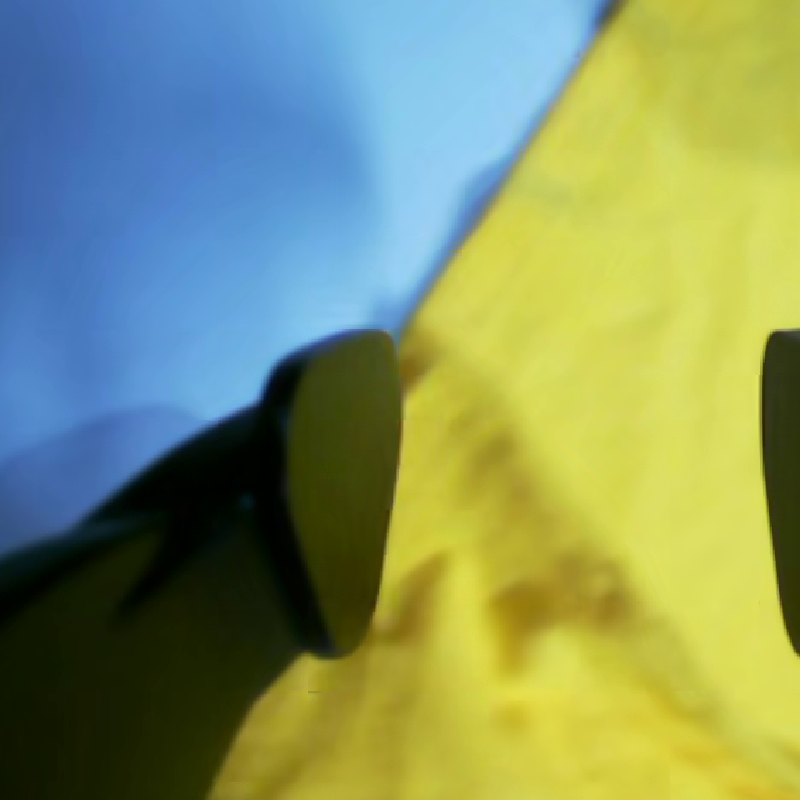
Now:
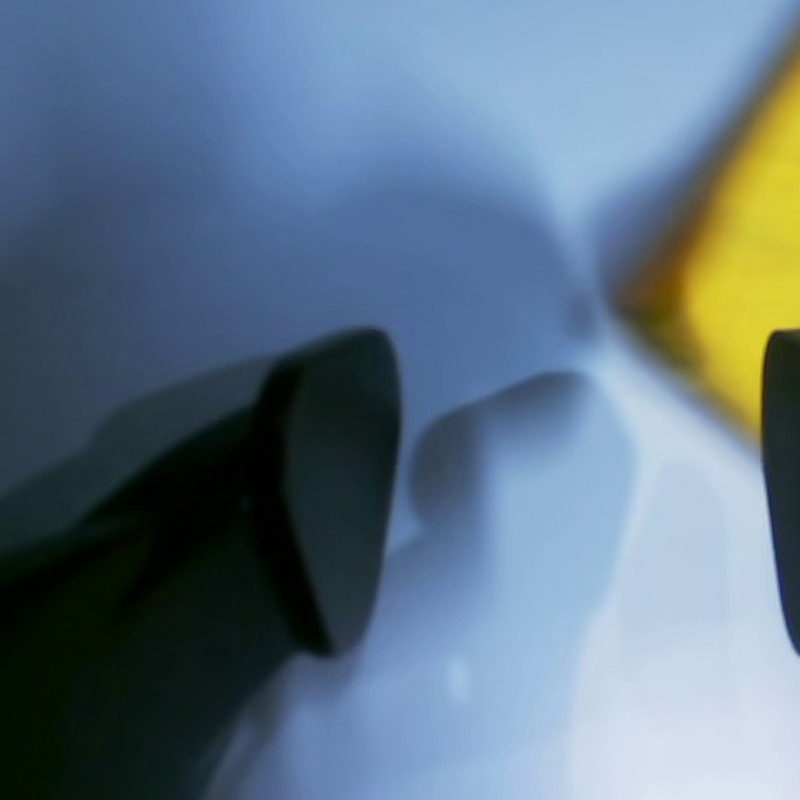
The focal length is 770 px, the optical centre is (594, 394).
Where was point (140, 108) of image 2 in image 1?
out of view
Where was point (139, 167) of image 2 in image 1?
out of view
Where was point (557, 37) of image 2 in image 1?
hidden
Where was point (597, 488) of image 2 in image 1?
out of view
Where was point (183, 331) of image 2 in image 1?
out of view
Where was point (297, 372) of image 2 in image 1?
on the gripper
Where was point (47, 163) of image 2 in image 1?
out of view
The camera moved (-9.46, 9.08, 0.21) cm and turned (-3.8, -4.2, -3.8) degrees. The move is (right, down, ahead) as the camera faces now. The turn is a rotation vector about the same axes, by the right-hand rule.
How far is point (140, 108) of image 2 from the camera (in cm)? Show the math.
In image 1: out of view, so can't triangulate
Depth ≈ 12.1 cm
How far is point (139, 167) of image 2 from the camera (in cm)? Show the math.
In image 1: out of view, so can't triangulate
Depth ≈ 11.9 cm
